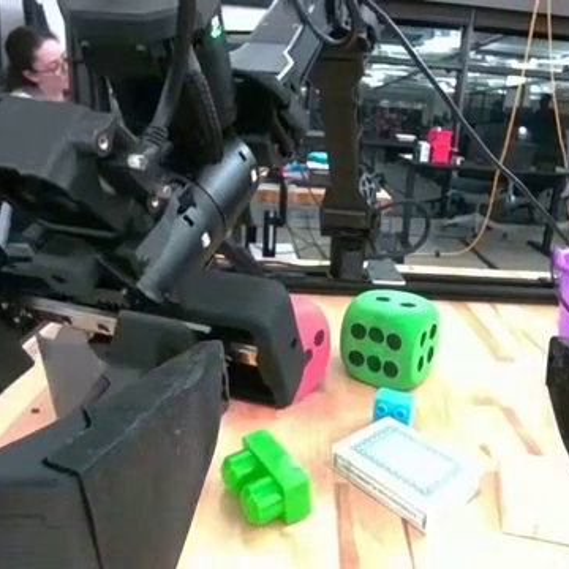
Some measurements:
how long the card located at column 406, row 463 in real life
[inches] 4 in.
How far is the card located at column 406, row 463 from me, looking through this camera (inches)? 14 in.
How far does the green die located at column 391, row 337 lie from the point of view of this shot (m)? 0.49 m.
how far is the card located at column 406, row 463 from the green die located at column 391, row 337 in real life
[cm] 14 cm.
